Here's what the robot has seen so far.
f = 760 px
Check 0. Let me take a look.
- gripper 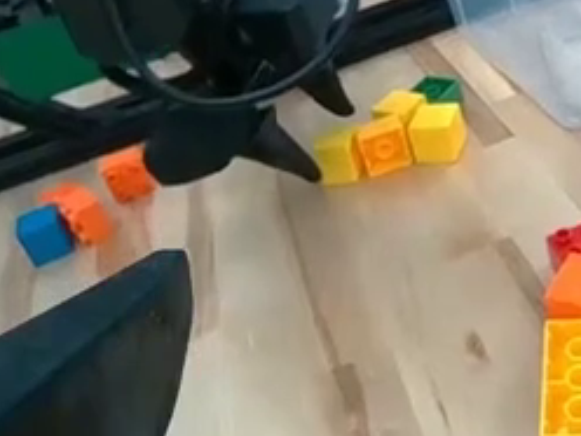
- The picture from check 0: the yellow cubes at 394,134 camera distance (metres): 0.52
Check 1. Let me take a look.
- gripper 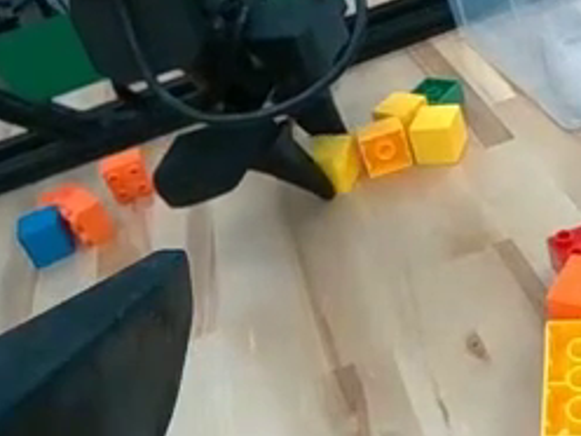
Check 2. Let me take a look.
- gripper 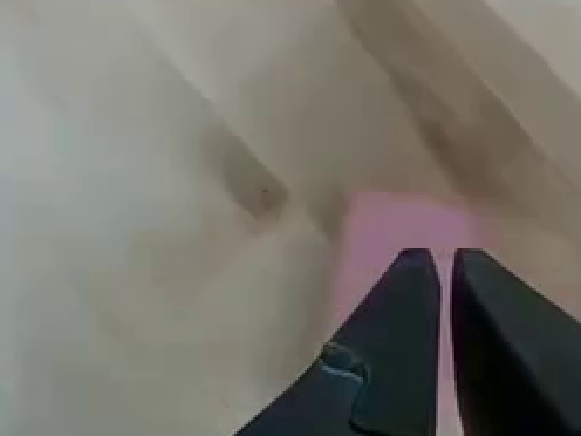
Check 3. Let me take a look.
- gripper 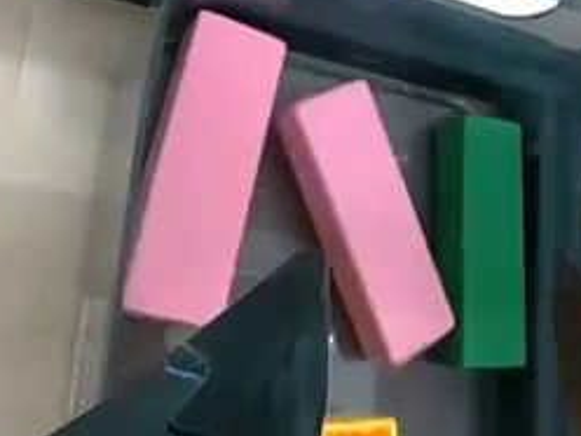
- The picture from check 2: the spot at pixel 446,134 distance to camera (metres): 0.15
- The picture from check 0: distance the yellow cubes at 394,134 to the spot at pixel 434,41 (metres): 0.20
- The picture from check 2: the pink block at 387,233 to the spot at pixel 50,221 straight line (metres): 0.07
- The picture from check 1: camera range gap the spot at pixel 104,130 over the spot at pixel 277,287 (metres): 0.22
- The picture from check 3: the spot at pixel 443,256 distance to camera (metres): 0.22
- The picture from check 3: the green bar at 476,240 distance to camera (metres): 0.22
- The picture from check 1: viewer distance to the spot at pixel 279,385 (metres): 0.41
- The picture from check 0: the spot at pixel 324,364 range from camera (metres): 0.41
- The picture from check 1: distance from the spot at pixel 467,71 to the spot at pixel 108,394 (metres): 0.57
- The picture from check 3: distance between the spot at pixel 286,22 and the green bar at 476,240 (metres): 0.08
